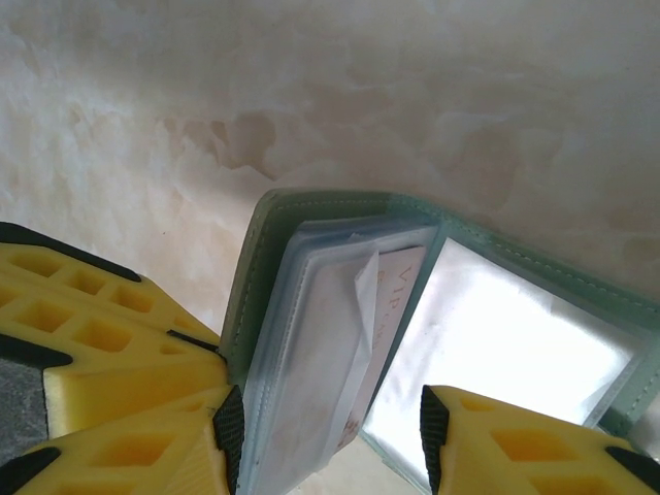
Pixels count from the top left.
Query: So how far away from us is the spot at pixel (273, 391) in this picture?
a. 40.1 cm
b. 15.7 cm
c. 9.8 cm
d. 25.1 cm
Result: c. 9.8 cm
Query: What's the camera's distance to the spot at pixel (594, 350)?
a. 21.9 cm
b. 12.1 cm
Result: b. 12.1 cm
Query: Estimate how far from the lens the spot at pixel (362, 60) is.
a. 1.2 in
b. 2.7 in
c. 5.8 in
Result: c. 5.8 in
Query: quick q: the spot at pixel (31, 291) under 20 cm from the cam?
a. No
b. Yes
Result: b. Yes
